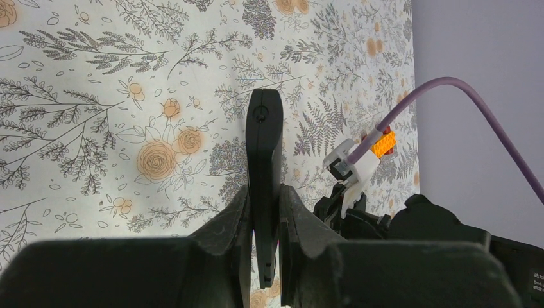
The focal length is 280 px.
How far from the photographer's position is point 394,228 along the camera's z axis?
224 mm

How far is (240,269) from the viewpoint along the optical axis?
0.072 meters

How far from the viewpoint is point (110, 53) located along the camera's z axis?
0.244 meters

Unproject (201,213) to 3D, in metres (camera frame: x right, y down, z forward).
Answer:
(-0.081, 0.065, 0.313)

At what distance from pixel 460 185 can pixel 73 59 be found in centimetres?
87.6

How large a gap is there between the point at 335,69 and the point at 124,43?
34.3cm

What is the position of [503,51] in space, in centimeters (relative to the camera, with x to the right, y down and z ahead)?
(53.5, -24.4, 63.3)

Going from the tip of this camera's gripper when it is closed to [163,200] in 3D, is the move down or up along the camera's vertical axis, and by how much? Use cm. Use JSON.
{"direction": "down", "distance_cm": 2.6}

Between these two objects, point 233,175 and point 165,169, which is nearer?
point 165,169

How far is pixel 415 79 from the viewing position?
0.772 m

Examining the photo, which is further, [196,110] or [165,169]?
[196,110]

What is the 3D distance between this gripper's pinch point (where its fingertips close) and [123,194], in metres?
0.174

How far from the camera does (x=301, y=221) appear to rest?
92 mm

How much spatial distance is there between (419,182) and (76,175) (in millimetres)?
821

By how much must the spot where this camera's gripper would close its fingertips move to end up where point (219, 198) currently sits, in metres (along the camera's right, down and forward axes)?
(-0.062, 0.031, 0.179)

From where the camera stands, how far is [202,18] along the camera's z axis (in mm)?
305

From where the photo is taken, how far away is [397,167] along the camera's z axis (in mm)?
687

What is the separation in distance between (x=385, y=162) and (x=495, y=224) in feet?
1.209

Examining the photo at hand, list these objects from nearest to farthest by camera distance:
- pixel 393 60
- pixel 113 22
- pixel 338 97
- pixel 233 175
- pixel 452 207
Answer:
pixel 113 22, pixel 233 175, pixel 338 97, pixel 393 60, pixel 452 207

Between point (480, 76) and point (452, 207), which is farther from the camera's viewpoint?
point (452, 207)

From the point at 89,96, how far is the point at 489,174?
859 mm

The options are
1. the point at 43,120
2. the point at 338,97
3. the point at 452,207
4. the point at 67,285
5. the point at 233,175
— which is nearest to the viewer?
the point at 67,285

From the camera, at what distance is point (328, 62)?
0.471 metres

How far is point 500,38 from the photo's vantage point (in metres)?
0.631

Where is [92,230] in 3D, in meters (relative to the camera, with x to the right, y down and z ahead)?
(-0.159, 0.065, 0.239)

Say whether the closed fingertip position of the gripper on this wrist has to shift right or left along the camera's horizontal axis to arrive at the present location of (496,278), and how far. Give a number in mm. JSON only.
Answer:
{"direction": "right", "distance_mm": 28}

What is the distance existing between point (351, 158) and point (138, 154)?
20.9cm
